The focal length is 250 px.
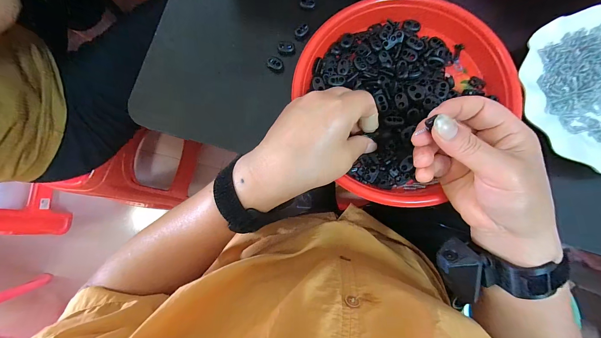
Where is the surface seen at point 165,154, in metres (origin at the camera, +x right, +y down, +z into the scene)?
(-0.567, -0.060, 1.068)

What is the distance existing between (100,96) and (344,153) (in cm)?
55.8

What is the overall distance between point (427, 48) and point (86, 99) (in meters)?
0.609

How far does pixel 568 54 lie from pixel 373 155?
24.3 centimetres

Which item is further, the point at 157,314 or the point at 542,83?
the point at 542,83

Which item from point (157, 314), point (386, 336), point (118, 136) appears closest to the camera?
point (157, 314)

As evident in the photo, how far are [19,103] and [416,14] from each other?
61.6cm

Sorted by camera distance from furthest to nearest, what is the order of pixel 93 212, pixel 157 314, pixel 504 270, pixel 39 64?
pixel 93 212 → pixel 39 64 → pixel 504 270 → pixel 157 314

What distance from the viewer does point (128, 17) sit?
1.803 feet

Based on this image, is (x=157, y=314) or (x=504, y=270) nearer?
(x=157, y=314)

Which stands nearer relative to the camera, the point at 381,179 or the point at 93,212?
the point at 381,179

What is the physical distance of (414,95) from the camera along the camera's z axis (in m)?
0.273

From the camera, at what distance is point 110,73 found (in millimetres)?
539

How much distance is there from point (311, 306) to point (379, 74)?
250 mm

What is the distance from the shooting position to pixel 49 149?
0.464 meters

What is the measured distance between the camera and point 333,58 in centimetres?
30.8

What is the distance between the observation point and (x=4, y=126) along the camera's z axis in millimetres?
402

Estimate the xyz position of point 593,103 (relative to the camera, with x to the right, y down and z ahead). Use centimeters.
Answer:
(32.9, -7.4, 28.4)

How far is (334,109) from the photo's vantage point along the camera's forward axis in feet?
0.682

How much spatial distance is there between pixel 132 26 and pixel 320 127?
1.940ft

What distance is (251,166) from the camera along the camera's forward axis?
0.220 metres

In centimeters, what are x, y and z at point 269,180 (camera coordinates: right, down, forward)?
(-2.6, 1.0, 21.1)

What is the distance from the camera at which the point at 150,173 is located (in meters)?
1.034
